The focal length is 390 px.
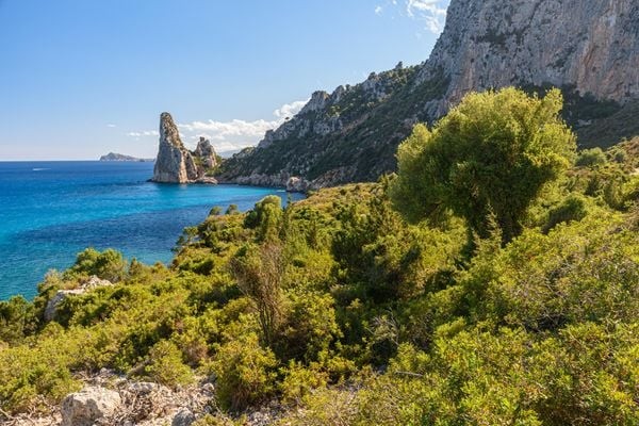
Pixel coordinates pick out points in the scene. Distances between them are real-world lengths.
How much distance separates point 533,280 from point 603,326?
2.82 metres

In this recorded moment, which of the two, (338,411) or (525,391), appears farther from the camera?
(338,411)

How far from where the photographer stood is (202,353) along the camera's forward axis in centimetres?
1292

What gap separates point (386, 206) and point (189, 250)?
32.8m

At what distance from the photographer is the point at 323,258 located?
19797mm

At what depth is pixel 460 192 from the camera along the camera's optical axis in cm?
1719

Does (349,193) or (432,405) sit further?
(349,193)

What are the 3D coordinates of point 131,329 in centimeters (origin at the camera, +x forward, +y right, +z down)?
(1521, -726, 450)

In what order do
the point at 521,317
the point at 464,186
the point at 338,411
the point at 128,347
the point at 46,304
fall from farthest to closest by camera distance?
1. the point at 46,304
2. the point at 464,186
3. the point at 128,347
4. the point at 521,317
5. the point at 338,411

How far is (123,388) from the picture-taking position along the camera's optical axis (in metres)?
10.6

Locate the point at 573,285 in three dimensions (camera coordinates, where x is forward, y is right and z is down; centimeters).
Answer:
(733, 473, 136)

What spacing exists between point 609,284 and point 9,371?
15086 millimetres

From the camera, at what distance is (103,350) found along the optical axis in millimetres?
13570

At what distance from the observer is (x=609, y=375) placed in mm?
4543

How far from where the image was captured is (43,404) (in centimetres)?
1035

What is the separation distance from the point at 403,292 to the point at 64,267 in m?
48.7

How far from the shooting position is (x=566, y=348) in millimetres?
5371

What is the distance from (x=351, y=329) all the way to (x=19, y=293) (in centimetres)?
4240

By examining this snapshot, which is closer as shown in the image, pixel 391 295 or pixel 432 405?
pixel 432 405

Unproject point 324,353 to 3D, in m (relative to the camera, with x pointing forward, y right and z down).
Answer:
(10.50, 0.13, 3.73)

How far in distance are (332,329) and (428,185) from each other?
956 centimetres

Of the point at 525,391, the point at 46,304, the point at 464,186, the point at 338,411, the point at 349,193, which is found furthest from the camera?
the point at 349,193

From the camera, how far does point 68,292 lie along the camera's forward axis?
2705 cm
